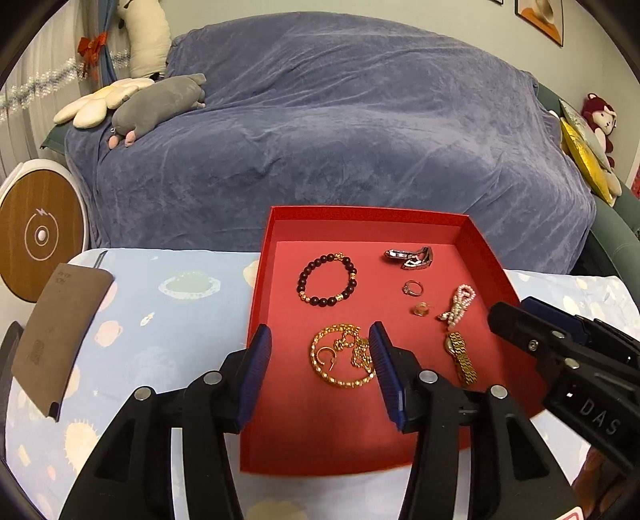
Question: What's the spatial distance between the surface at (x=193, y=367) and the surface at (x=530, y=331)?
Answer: 23.8 centimetres

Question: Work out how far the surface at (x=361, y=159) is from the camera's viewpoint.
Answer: 58.9 centimetres

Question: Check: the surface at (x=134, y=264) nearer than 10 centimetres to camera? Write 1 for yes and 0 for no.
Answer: 0

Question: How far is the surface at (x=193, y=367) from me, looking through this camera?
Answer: 18.1 centimetres

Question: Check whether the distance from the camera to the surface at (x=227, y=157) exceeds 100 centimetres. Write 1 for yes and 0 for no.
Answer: 0

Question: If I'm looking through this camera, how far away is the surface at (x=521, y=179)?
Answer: 57.7 centimetres

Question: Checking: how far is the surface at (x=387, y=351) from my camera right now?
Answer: 9.3 centimetres

